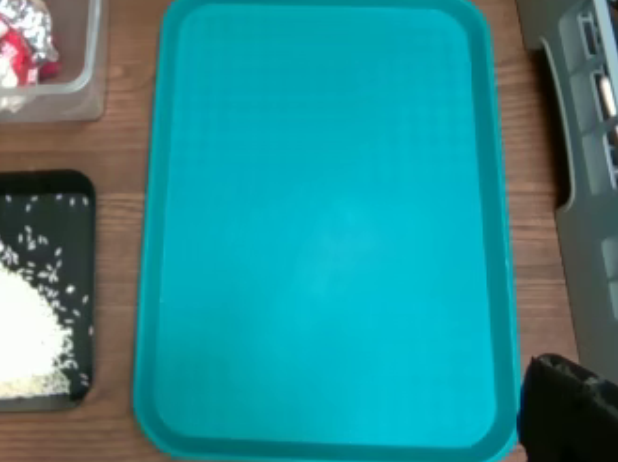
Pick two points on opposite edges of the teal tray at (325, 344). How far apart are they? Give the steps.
Real size: about 30.4 cm
Edge pixels: (145, 219), (505, 231)
Size in pixels = sqrt((505 - 145)^2 + (231 - 219)^2) = 360 px
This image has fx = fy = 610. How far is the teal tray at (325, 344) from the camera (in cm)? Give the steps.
Depth = focal length * real size / size in pixels = 610 * 30.4 / 360 = 51.5 cm
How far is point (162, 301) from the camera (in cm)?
51.1
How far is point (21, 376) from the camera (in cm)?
49.7
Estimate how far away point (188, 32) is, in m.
0.58
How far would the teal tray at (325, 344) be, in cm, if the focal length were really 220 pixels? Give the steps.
Depth = focal length * real size / size in pixels = 220 * 30.4 / 360 = 18.6 cm
